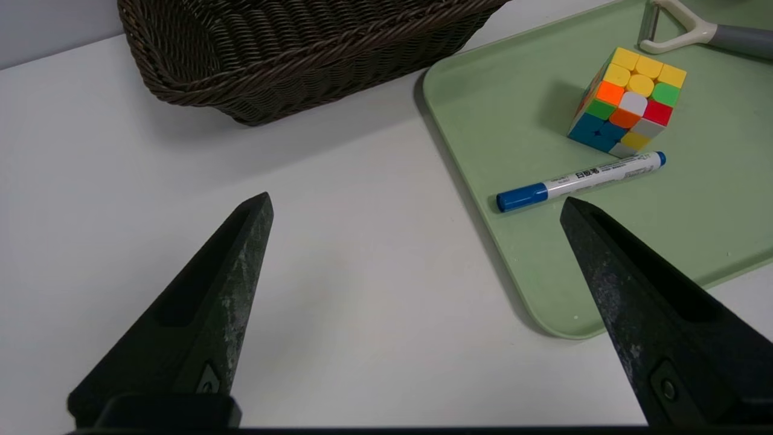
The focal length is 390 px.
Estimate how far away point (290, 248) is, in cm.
32.4
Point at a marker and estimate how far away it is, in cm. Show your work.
Pixel: (580, 180)
Edge pixels: (496, 204), (665, 157)
Size in the image = sqrt((665 - 496)^2 + (204 - 157)^2) = 175 px
Actual size: about 14.6 cm
Distance = focal length * actual size / size in the image = 390 * 14.6 / 175 = 32.5 cm
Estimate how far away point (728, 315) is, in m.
0.076
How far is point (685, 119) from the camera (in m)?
0.344
